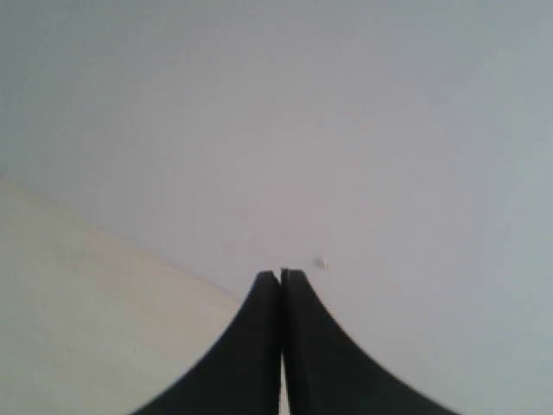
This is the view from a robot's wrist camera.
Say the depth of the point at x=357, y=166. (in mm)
639

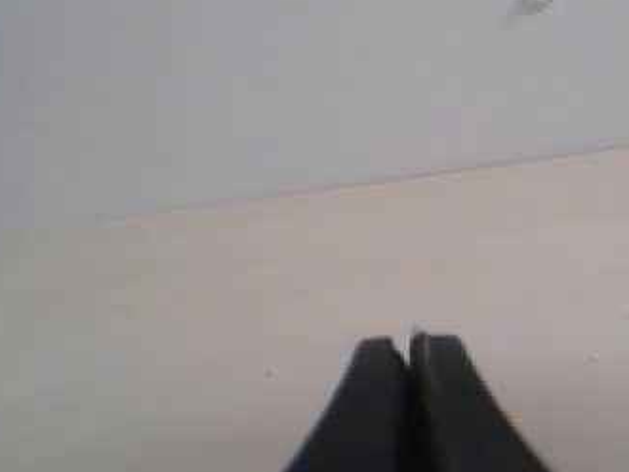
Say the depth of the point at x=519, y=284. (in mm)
559

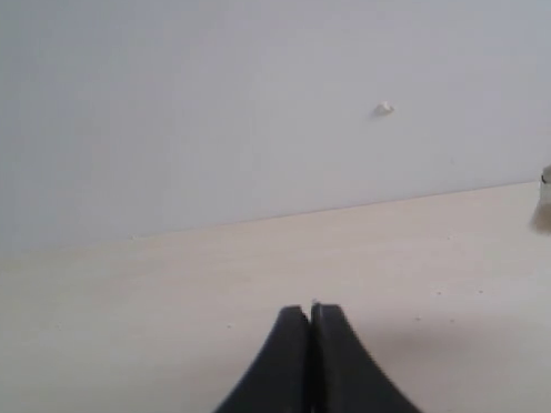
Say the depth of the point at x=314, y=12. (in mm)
592

